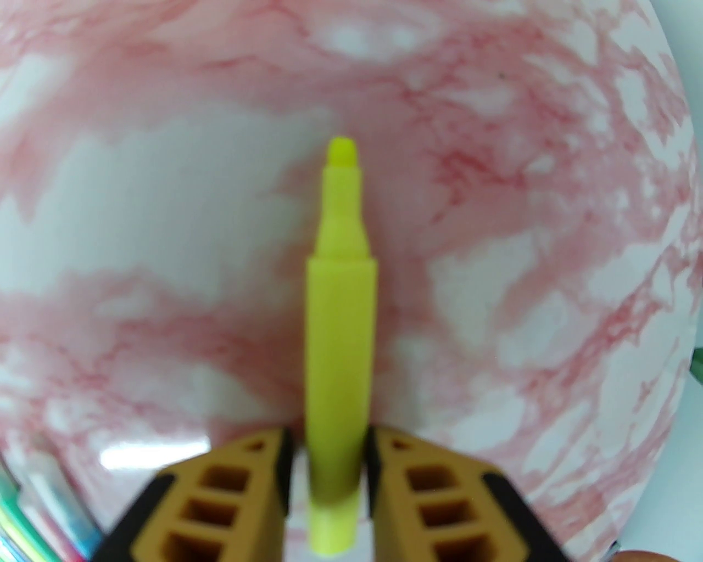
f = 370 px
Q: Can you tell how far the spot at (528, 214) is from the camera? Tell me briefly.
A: From the viewpoint of this photo, the spot at (528, 214) is 9.3 centimetres away.
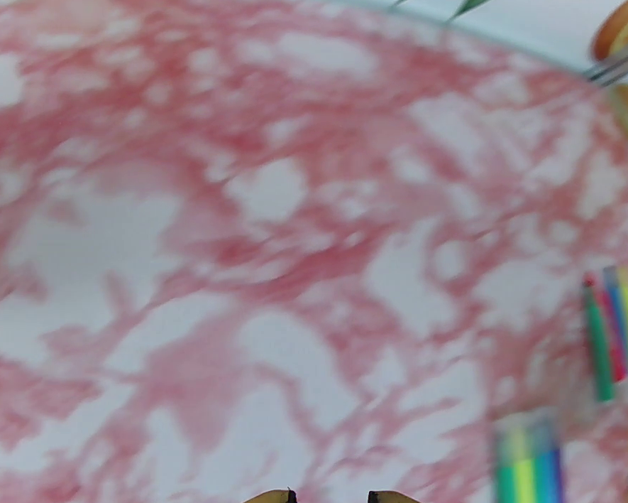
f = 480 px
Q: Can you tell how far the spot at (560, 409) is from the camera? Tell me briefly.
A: From the viewpoint of this photo, the spot at (560, 409) is 34.7 centimetres away.
